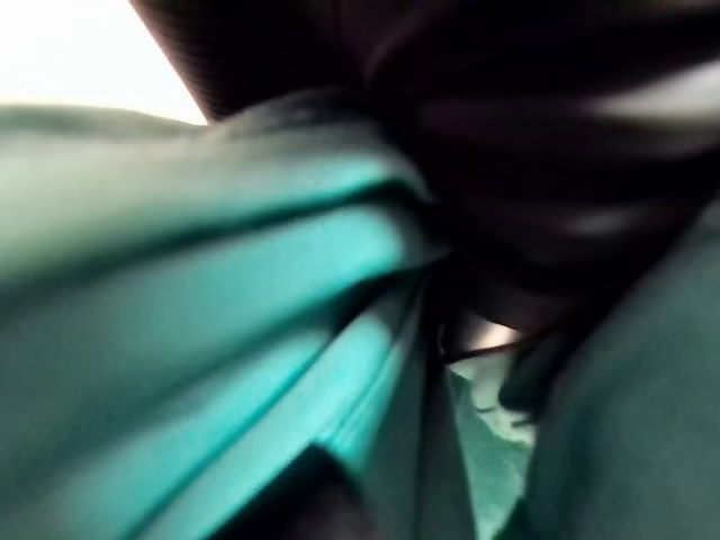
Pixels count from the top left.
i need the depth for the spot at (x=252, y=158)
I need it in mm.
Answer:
Its depth is about 63 millimetres.
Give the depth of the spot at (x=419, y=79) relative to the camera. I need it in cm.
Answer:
Maybe 5.9 centimetres.
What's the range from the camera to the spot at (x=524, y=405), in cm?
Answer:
Close to 8.2 centimetres.
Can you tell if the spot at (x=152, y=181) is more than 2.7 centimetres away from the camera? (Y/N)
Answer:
Y
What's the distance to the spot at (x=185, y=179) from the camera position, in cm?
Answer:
Roughly 6.1 centimetres from the viewpoint.
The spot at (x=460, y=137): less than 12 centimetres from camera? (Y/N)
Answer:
Y
